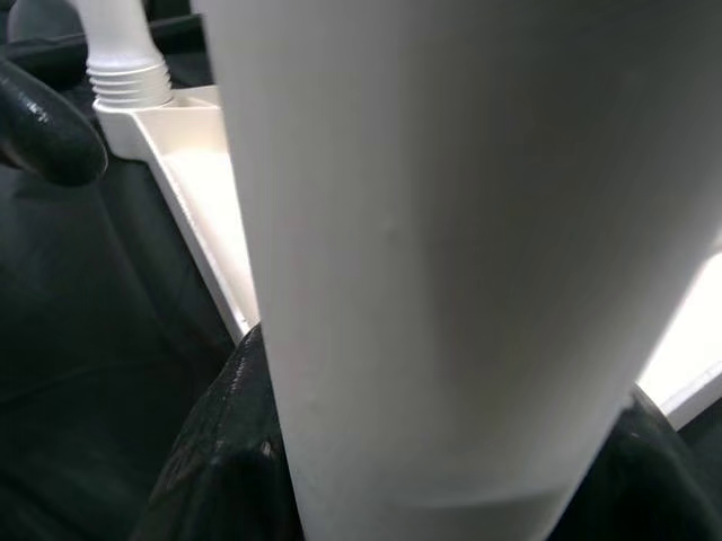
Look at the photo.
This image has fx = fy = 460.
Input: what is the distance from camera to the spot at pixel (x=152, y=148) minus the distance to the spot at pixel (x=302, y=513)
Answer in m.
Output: Roughly 0.199 m.
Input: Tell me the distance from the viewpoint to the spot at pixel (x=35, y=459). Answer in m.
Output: Roughly 0.136 m.
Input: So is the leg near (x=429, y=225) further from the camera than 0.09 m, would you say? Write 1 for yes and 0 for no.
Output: 0
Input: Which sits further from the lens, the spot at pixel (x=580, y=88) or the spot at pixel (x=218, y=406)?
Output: The spot at pixel (x=218, y=406).
